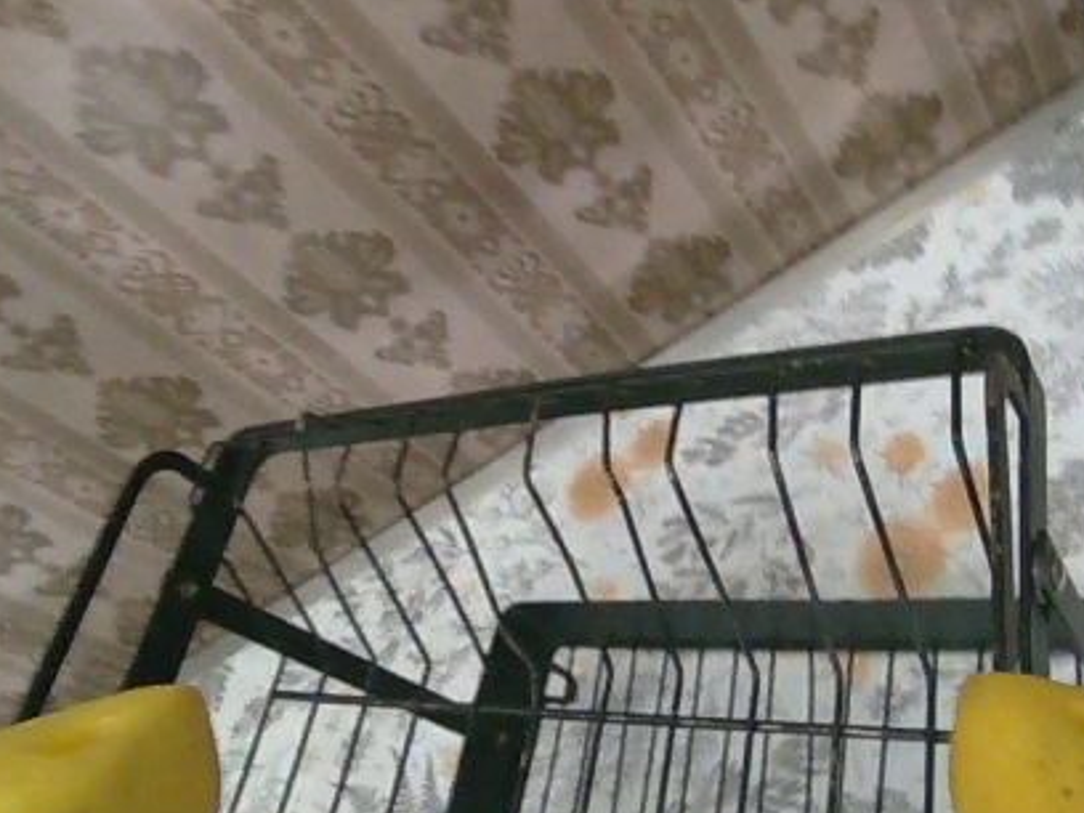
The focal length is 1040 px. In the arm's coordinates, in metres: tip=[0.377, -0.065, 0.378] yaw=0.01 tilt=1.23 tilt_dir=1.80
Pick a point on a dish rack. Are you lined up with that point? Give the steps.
Dish rack: pixel (591, 628)
Going straight down, the gripper lands: below the image
Gap right in the image ≈ -0.183 m
Gap up in the image ≈ 0.185 m
Image right, in the arm's axes = (cos(yaw), sin(yaw)) = (cos(0.01), sin(0.01)) = (1.000, 0.010)
Image up, in the arm's axes = (-sin(yaw), cos(yaw)) = (-0.010, 1.000)
Move = gap right × image right + gap up × image up = -0.183 × (1.000, 0.010) + 0.185 × (-0.010, 1.000) = (-0.185, 0.183) m
Target = tip + move = (0.377, -0.065) + (-0.185, 0.183) = (0.192, 0.118) m
Distance to move = √((-0.185)² + 0.183²) = 0.260 m
Lined up (within 0.02 m)? 0.260 ≥ 0.02, so no
